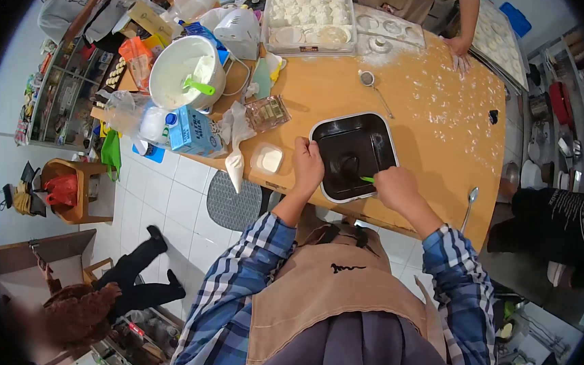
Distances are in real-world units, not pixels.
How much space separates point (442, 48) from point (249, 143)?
0.75 meters

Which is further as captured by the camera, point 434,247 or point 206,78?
point 206,78

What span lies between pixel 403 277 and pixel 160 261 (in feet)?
5.95

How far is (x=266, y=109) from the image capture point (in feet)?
1.78

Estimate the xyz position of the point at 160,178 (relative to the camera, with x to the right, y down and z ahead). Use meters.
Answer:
(-1.015, -0.032, 1.385)

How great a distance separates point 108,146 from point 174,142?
1703mm

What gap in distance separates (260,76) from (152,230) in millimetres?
1462

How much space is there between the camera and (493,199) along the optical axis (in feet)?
1.50

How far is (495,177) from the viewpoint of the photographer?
1.479ft

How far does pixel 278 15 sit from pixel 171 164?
1.26 m

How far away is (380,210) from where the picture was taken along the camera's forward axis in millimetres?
533

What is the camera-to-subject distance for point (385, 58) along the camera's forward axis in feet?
1.69

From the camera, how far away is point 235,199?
880 mm

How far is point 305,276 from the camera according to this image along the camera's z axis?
25.4cm

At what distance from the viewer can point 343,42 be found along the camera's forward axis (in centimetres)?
50.8

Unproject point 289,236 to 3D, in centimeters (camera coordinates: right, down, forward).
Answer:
(-0.4, 9.7, 37.3)

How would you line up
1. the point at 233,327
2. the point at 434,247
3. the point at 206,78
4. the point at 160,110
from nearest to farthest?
1. the point at 233,327
2. the point at 434,247
3. the point at 160,110
4. the point at 206,78

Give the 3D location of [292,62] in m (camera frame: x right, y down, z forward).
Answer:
(-0.003, -0.354, 0.549)

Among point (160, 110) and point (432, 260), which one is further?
point (160, 110)

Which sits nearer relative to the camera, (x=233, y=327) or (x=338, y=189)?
(x=233, y=327)

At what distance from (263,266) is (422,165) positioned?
0.49 meters

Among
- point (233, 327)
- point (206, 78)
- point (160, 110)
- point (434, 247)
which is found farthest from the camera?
point (206, 78)

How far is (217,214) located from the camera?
2.866 ft
